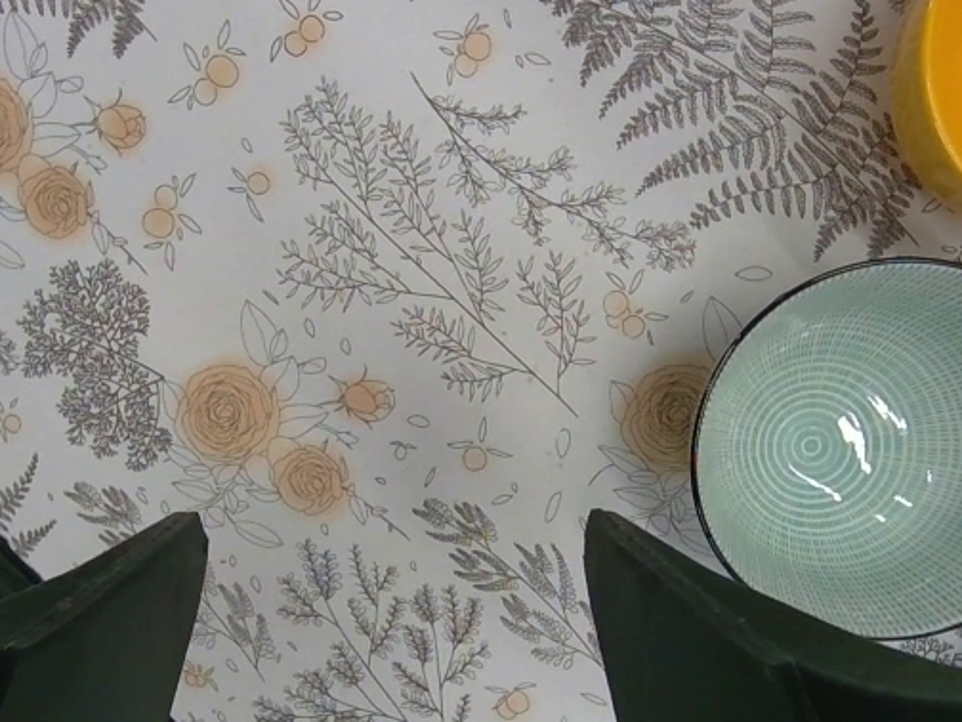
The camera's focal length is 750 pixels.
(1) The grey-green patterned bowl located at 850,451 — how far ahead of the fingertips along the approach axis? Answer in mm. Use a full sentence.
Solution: The gripper's remaining advance to be level with the grey-green patterned bowl located at 850,451 is 80 millimetres.
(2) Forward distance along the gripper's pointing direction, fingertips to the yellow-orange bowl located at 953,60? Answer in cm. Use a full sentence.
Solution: Along the tool axis, the yellow-orange bowl located at 953,60 sits beyond the tool tip by 16.3 centimetres.
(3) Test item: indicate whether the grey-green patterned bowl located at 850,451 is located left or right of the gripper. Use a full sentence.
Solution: To line up with the grey-green patterned bowl located at 850,451, the gripper must shift right.
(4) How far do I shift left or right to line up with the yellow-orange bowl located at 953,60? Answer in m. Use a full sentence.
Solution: Relative to the jaws, the side-to-side position of the yellow-orange bowl located at 953,60 is 0.178 metres right.
